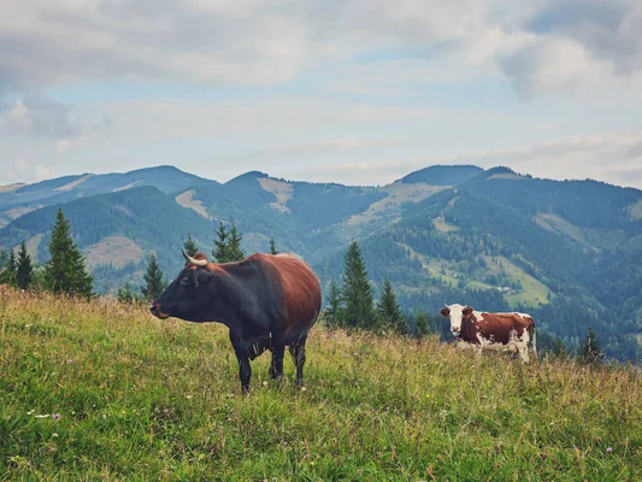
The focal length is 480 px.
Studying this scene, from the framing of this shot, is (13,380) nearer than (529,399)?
Yes

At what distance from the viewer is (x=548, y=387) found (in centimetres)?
803

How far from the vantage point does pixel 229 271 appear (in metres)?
8.05

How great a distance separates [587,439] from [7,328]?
9.17m

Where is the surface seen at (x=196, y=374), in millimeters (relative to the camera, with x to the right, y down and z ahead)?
(-2003, 2151, 7743)

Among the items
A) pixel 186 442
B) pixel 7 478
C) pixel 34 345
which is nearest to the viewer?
pixel 7 478

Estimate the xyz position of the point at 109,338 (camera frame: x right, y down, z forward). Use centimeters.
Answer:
(-406, 186, 917)

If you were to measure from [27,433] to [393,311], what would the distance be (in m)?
49.3

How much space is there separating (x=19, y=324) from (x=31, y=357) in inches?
79.6

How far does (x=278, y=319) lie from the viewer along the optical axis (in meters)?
7.83

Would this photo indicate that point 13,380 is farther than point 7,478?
Yes

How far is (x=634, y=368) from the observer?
10.2 metres

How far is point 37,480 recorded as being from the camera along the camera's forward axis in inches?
177

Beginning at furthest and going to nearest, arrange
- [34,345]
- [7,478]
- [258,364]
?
[258,364]
[34,345]
[7,478]

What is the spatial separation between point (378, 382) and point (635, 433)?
3.53 m

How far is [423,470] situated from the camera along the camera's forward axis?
17.5 feet

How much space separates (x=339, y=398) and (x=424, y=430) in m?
1.83

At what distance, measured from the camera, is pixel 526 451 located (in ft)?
18.7

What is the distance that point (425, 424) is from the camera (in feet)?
20.4

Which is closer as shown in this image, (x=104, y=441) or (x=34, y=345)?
(x=104, y=441)

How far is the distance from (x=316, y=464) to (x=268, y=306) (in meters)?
3.09

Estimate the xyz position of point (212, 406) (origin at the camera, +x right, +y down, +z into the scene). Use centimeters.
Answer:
(-142, 217, 627)

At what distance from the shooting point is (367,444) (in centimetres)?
571
